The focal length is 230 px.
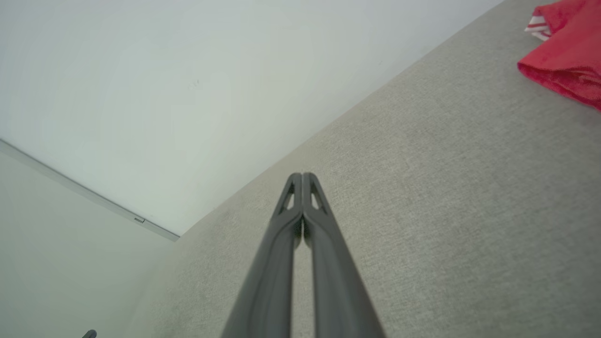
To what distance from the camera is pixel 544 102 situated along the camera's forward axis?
0.625ft

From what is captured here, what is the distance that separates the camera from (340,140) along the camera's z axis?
385 mm

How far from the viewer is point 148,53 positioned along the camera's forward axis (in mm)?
566

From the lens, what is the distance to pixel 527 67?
209 mm

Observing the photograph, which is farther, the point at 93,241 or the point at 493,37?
the point at 93,241

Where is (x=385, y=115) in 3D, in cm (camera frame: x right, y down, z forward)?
(12.5, -7.5, 33.9)

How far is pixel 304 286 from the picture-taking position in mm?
241

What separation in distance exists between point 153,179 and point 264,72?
57.5cm

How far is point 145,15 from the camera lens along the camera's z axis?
51.6 centimetres

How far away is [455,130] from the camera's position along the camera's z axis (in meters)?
0.233

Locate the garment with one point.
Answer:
(568, 61)

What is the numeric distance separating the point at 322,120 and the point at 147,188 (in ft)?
2.301

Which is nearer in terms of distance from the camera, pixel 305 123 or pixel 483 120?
pixel 483 120

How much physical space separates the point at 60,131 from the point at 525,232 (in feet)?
3.598

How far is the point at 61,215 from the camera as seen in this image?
762 mm

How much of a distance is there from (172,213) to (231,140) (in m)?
0.481

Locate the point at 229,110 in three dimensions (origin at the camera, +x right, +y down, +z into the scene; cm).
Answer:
(-19.7, -15.8, 64.9)

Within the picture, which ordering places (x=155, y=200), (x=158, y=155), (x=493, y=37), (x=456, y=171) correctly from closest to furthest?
(x=456, y=171)
(x=493, y=37)
(x=158, y=155)
(x=155, y=200)
